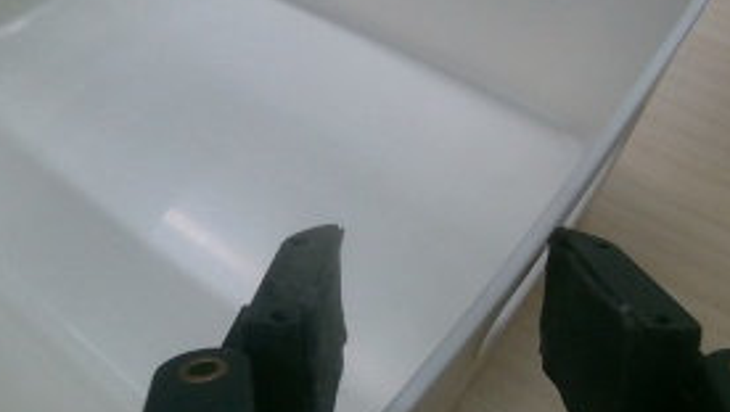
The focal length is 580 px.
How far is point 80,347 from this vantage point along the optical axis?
0.182m

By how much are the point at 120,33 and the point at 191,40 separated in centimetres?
3.4

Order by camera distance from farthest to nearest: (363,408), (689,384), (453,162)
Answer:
(453,162), (363,408), (689,384)

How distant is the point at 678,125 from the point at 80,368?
23.6 centimetres

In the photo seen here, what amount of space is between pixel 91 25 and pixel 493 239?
0.669 ft

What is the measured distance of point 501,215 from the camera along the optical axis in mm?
194

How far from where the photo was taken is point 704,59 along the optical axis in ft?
0.822

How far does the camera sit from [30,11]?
0.269m

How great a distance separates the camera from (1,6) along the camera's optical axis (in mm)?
261

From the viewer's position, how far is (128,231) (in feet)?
0.669

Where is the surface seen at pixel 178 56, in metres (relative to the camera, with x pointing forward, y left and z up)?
(0.251, 0.079, 0.064)

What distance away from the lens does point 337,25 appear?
0.255 meters

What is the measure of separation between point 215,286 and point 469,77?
0.126 meters

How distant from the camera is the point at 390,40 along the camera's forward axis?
245mm

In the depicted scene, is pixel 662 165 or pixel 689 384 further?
pixel 662 165

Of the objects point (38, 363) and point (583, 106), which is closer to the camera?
point (38, 363)

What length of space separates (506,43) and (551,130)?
0.037 meters

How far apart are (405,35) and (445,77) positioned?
25 mm

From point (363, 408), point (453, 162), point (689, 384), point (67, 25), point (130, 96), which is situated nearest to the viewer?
point (689, 384)

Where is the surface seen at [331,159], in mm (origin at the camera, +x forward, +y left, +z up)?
(214, 12, 17)

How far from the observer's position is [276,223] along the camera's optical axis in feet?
0.657

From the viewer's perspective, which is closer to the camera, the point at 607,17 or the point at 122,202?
the point at 607,17

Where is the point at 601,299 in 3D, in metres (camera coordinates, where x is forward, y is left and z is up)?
(0.075, -0.032, -0.013)
